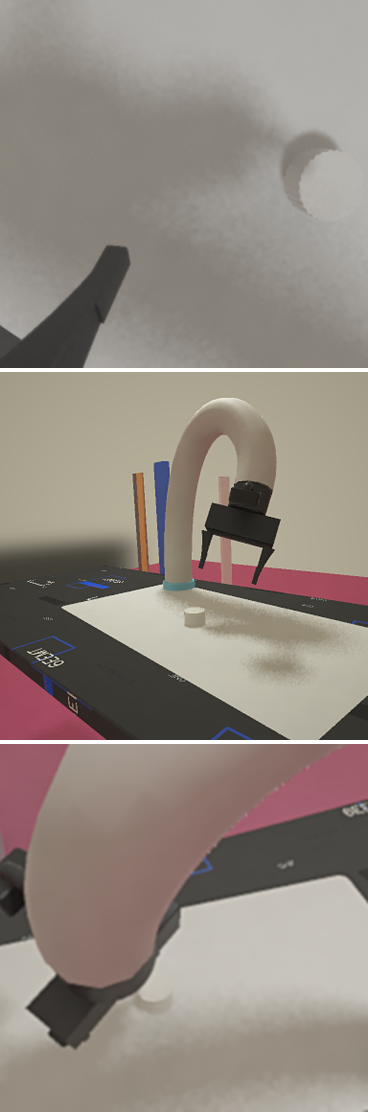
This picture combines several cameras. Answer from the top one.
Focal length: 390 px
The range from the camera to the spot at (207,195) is 22.3 centimetres.
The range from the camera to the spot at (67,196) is 21.6 centimetres.
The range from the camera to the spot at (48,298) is 22.3 centimetres.
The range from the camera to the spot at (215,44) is 21.2 centimetres.
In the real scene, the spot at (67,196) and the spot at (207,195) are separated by 8.0 centimetres, point to point.
